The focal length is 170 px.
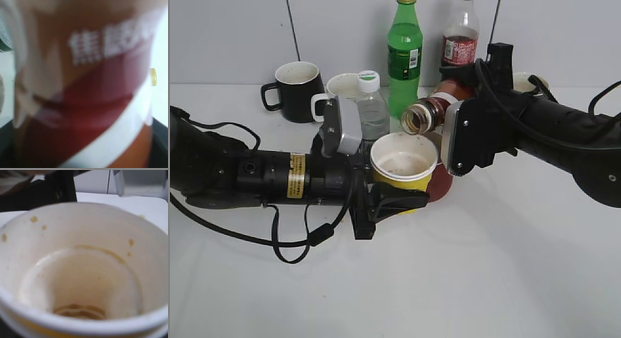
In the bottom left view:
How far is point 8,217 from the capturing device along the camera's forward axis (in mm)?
427

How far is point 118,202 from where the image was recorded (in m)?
0.542

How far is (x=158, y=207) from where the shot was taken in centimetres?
52.9

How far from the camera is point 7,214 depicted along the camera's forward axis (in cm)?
43.9

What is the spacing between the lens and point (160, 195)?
1.926 ft

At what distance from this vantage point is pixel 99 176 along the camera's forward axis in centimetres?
60.0

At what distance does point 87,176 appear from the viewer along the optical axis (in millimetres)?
598
